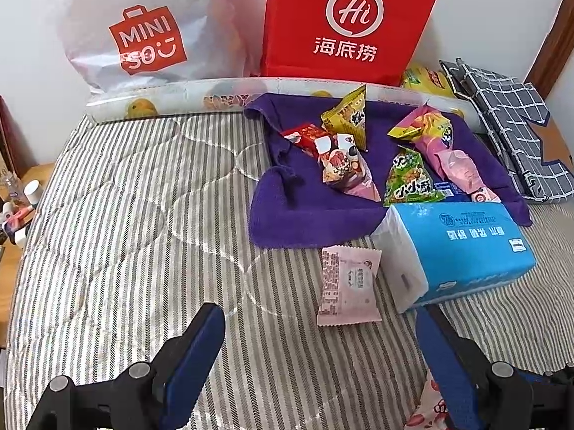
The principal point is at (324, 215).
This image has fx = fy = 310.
pos of the blue tissue pack relative to cam, x right, y up, z forward, in centimetres
(12.2, -2.0, 24.7)
The camera defines the axes x right, y up, z forward. What's the position of the pale pink packet relative to it in centimetres?
(2.3, -4.8, 25.4)
